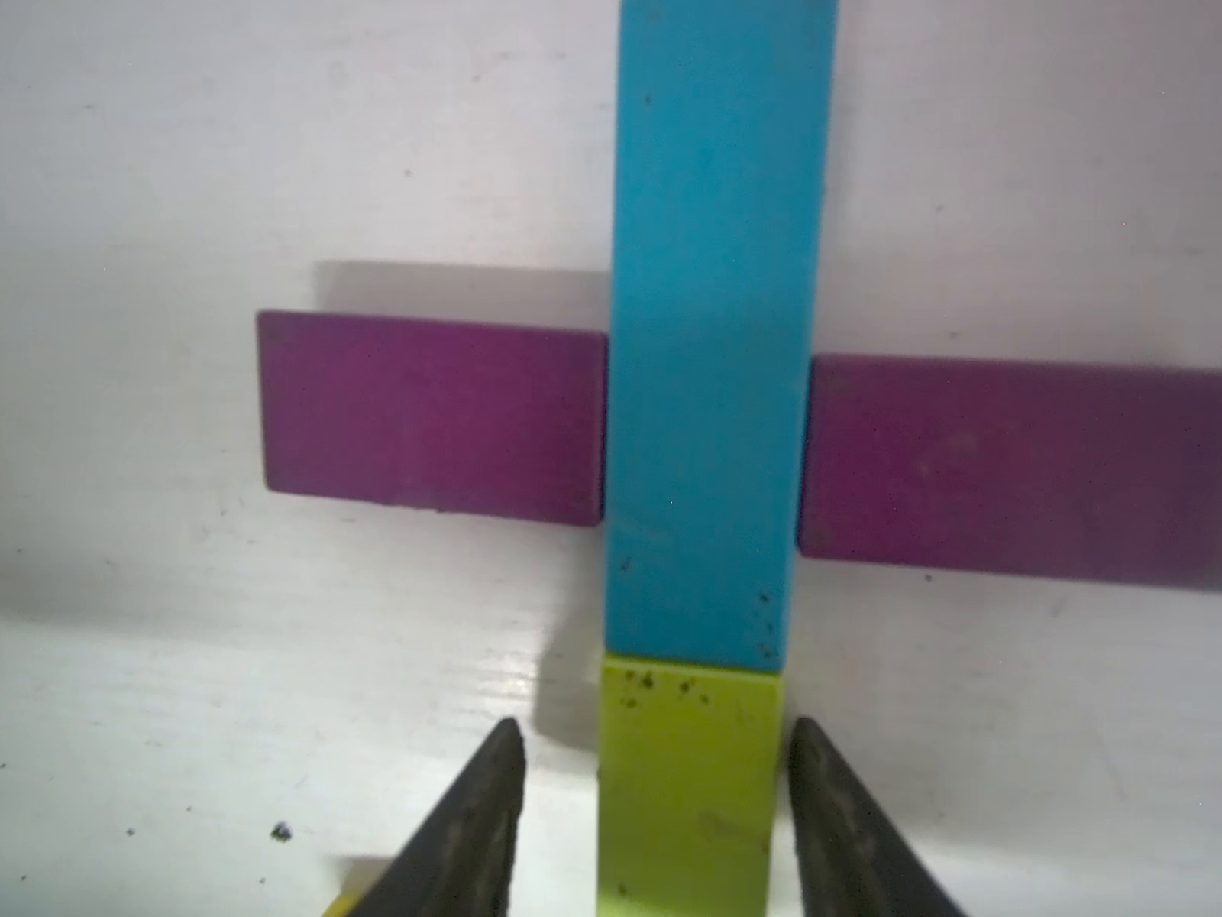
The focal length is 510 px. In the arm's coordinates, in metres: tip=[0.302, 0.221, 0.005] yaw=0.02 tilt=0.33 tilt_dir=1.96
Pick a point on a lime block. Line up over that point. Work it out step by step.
Lime block: pixel (689, 785)
Where the gripper would land: (647, 748)
Error right in the image ≈ 0.008 m
Error up in the image ≈ 0.007 m, ignoring height (the point only appears below the landing spot because of the viewpoint)
Image right, in the arm's axes = (cos(yaw), sin(yaw)) = (cos(0.02), sin(0.02)) = (1.000, 0.020)
Image up, in the arm's axes = (-sin(yaw), cos(yaw)) = (-0.020, 1.000)
Move = error right × image right + error up × image up = 0.008 × (1.000, 0.020) + 0.007 × (-0.020, 1.000) = (0.008, 0.007) m
New position = tip + move = (0.302, 0.221) + (0.008, 0.007) = (0.310, 0.228) m
Length of the move = √(0.008² + 0.007²) = 0.011 m
Lined up before the move (within 0.02 m)? 0.011 < 0.02, so yes
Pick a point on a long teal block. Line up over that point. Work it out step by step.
Long teal block: pixel (714, 317)
Where the gripper would land: (647, 748)
Error right in the image ≈ 0.010 m
Error up in the image ≈ 0.072 m
Image right, in the arm's axes = (cos(yaw), sin(yaw)) = (cos(0.02), sin(0.02)) = (1.000, 0.020)
Image up, in the arm's axes = (-sin(yaw), cos(yaw)) = (-0.020, 1.000)
Move = error right × image right + error up × image up = 0.010 × (1.000, 0.020) + 0.072 × (-0.020, 1.000) = (0.009, 0.072) m
New position = tip + move = (0.302, 0.221) + (0.009, 0.072) = (0.311, 0.293) m
Length of the move = √(0.009² + 0.072²) = 0.073 m
Lined up before the move (within 0.02 m)? 0.073 ≥ 0.02, so no
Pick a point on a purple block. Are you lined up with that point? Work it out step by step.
Purple block: pixel (432, 417)
Where the gripper would land: (647, 748)
Error right in the image ≈ -0.030 m
Error up in the image ≈ 0.059 m
Image right, in the arm's axes = (cos(yaw), sin(yaw)) = (cos(0.02), sin(0.02)) = (1.000, 0.020)
Image up, in the arm's axes = (-sin(yaw), cos(yaw)) = (-0.020, 1.000)
Move = error right × image right + error up × image up = -0.030 × (1.000, 0.020) + 0.059 × (-0.020, 1.000) = (-0.031, 0.058) m
New position = tip + move = (0.302, 0.221) + (-0.031, 0.058) = (0.271, 0.279) m
Length of the move = √((-0.031)² + 0.058²) = 0.066 m
Lined up (within 0.02 m)? 0.066 ≥ 0.02, so no
